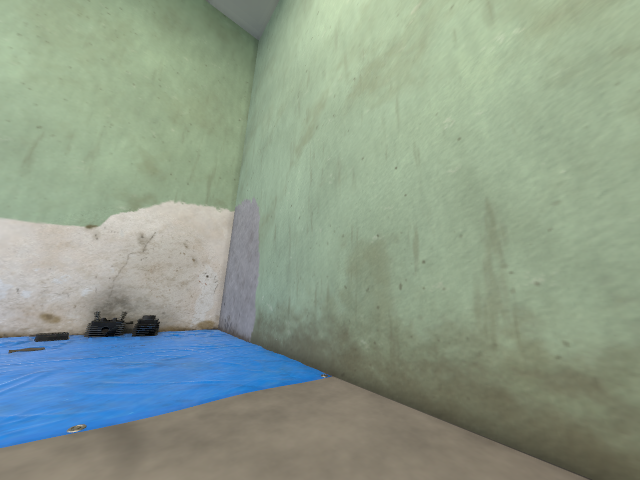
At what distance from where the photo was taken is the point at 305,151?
1.04 meters

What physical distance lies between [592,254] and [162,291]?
5.636 feet

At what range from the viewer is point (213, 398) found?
18.74 inches

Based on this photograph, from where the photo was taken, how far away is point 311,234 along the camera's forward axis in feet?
2.88

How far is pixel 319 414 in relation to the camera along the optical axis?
42.8cm

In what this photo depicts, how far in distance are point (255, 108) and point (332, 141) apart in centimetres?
129.3

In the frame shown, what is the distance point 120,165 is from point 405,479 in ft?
6.01

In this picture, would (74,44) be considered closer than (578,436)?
No

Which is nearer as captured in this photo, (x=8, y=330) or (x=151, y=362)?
(x=151, y=362)

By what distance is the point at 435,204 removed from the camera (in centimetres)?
51.6

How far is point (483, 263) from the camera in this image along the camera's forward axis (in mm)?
422

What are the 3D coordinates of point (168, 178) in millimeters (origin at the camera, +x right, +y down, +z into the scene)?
(-993, -403, 1505)

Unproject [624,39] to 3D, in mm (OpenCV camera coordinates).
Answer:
(448, -295, 338)

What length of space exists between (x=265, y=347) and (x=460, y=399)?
0.77 m

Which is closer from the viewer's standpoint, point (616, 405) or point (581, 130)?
point (616, 405)

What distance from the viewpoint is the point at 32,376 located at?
55.5cm

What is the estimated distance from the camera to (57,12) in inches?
51.42

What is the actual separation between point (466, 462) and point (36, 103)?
7.000ft

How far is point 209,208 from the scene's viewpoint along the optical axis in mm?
1633

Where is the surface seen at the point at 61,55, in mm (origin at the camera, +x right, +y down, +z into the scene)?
(-1445, -1031, 1283)

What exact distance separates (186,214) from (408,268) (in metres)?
1.50

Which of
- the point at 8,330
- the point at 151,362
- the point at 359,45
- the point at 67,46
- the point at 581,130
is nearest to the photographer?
the point at 581,130

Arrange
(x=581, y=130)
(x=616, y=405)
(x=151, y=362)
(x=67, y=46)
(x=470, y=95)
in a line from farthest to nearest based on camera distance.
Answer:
(x=67, y=46) > (x=151, y=362) > (x=470, y=95) > (x=581, y=130) > (x=616, y=405)
